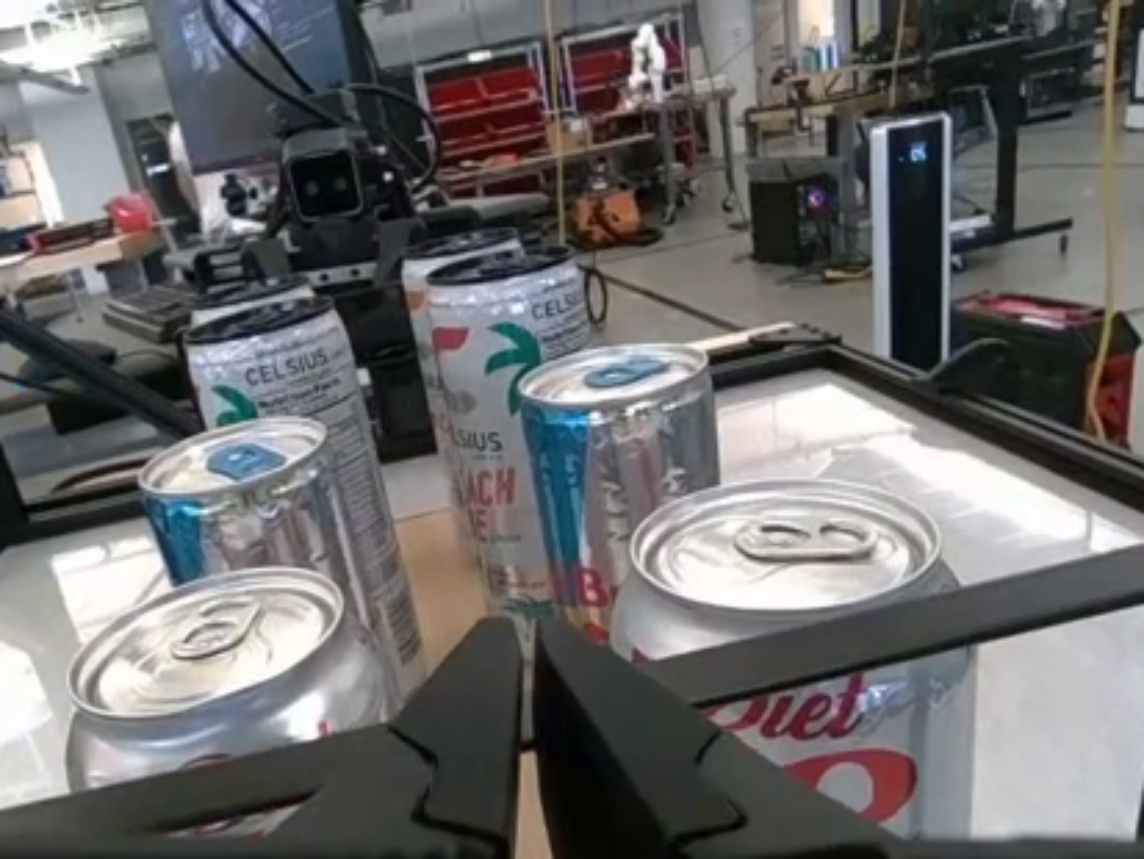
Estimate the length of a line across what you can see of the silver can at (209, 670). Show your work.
True size ≈ 5.5 cm
Edge pixels: (76, 702), (364, 634)
Apparent size = sqrt((364 - 76)^2 + (702 - 634)^2) = 296 px
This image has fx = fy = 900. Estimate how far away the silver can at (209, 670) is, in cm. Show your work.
Distance from the camera = focal length * true size / apparent size = 900 * 5.5 / 296 = 16.7 cm
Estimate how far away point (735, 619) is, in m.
0.158
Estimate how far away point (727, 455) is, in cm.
64.3
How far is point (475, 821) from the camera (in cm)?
6.0
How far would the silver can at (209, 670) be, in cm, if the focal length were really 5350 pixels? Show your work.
Distance from the camera = focal length * true size / apparent size = 5350 * 5.5 / 296 = 99.4 cm
